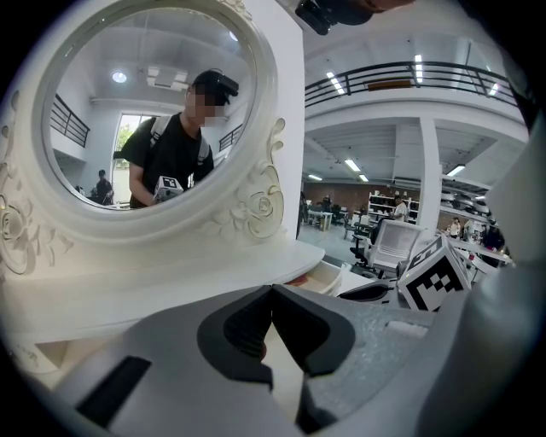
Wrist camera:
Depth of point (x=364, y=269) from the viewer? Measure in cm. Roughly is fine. Roughly 173 cm.
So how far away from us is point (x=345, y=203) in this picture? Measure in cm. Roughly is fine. Approximately 477 cm.
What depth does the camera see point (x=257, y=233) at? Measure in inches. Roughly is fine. That's 12 in.
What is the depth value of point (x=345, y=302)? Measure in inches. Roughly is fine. Depth: 3 in.
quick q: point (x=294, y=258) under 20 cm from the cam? No
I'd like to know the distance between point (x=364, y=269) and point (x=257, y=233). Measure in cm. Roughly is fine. I get 222 cm.
